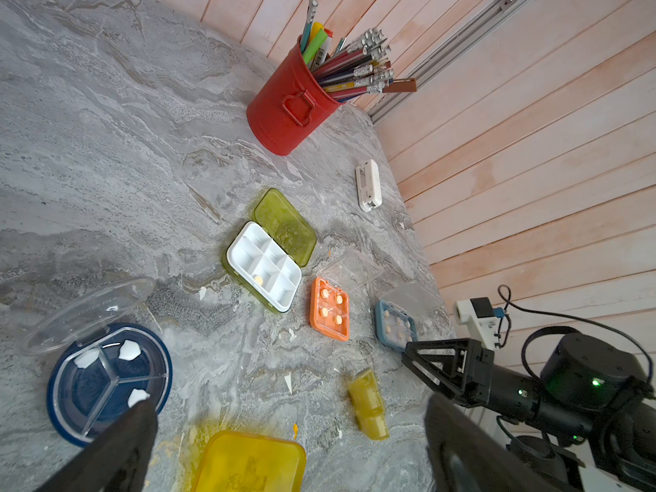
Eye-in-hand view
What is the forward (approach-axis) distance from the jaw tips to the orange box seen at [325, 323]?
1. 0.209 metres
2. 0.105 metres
1
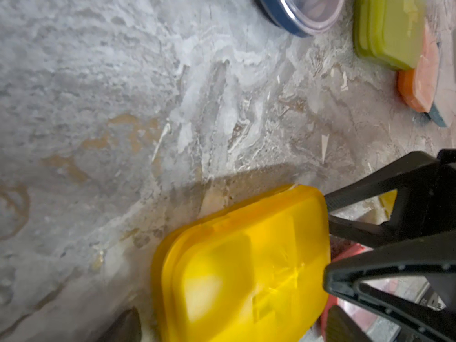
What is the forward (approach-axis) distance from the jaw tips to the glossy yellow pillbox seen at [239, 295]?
0.006 metres
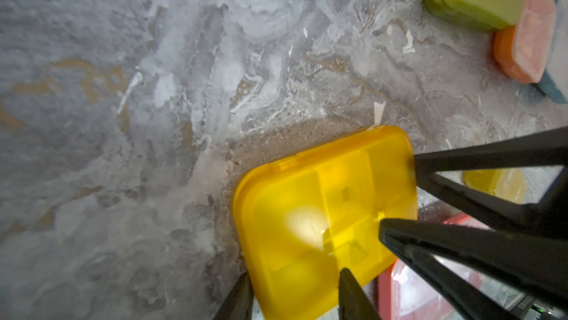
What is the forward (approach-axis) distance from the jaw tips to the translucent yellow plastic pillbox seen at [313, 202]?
0.007 metres
